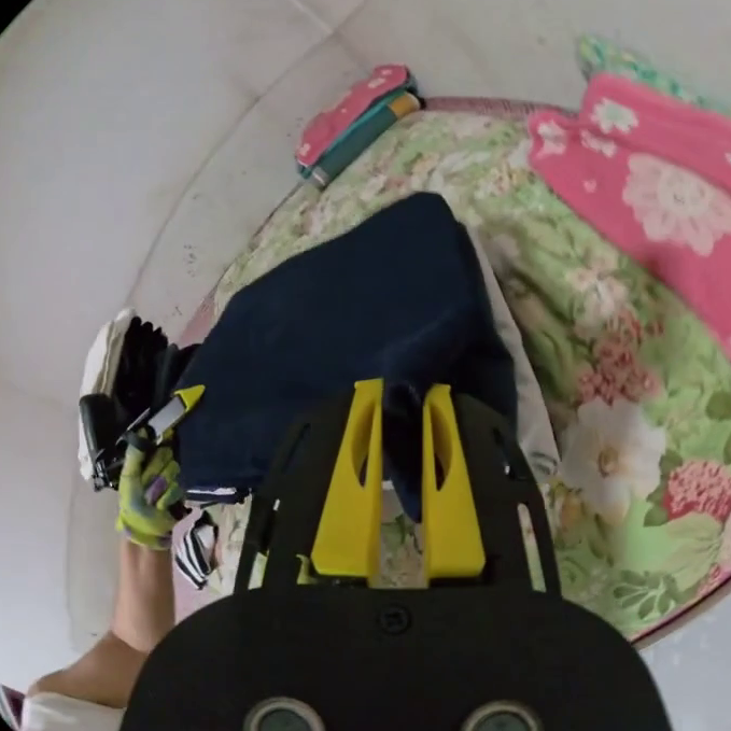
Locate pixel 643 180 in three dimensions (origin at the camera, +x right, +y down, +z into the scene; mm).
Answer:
(246, -178, 172)

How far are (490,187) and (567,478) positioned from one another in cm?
37.7

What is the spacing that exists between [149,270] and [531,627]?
4.454 feet

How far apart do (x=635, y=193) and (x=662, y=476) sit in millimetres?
250

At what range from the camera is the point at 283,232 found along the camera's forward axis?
33.56 inches

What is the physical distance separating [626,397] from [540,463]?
0.371ft

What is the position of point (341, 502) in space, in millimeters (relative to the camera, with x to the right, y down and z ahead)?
(-6, 34, 71)

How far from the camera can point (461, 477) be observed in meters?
0.07

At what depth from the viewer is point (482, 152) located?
40.0 centimetres

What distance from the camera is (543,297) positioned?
0.831ft

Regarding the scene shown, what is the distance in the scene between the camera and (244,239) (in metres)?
1.05

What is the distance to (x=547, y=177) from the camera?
283 mm

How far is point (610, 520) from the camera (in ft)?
0.49

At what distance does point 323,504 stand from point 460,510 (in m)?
0.03

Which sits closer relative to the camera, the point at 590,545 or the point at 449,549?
the point at 449,549

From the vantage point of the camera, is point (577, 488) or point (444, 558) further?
point (577, 488)

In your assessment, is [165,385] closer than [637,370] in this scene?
No

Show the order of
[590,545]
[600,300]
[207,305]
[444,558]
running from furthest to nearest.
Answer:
[207,305]
[600,300]
[590,545]
[444,558]

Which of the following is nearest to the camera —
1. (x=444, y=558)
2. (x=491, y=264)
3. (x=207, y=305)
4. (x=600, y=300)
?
(x=444, y=558)

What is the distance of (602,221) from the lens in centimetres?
22.5

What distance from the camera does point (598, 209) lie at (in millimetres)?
227

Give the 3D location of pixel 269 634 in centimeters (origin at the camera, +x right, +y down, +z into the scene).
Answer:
(-1.9, 4.7, 4.0)

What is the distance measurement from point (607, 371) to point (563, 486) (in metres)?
0.10
